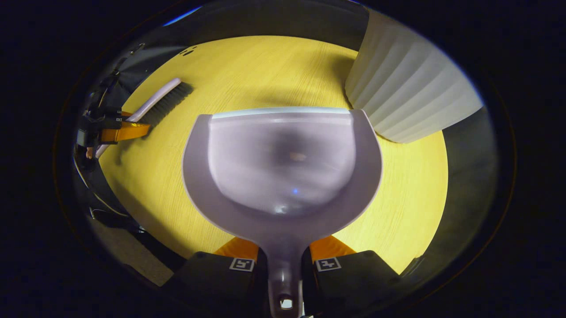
distance camera to the spot at pixel (305, 74) - 22.5 centimetres
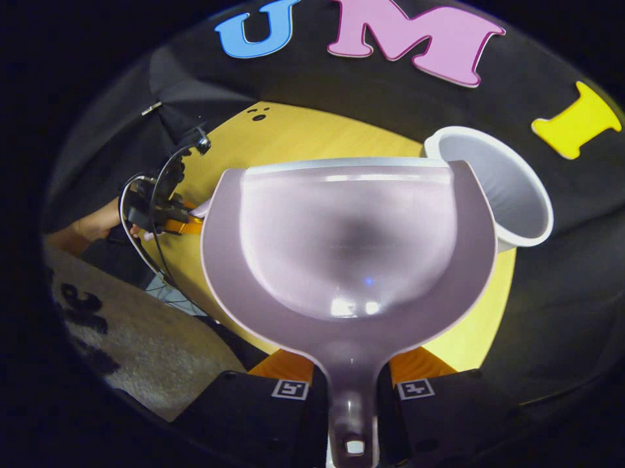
distance camera to the spot at pixel (208, 313) - 37.6 centimetres
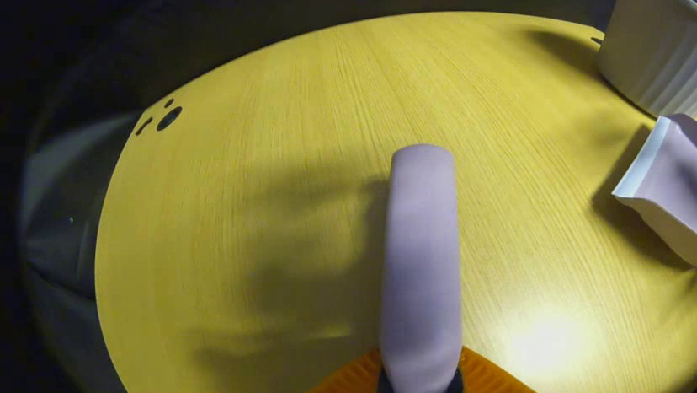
distance camera to the spot at pixel (268, 336) - 17.0 centimetres
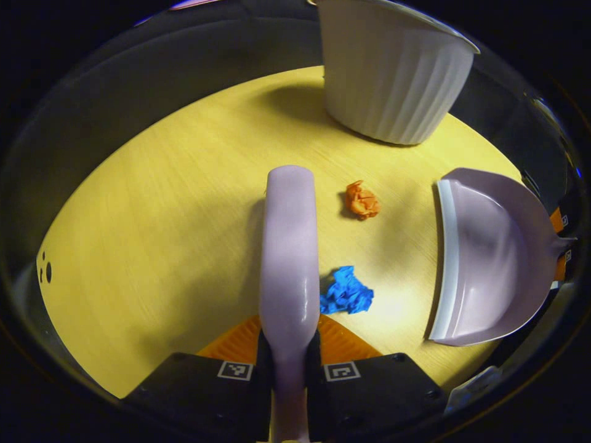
distance camera to the spot at pixel (201, 90) - 27.6 centimetres
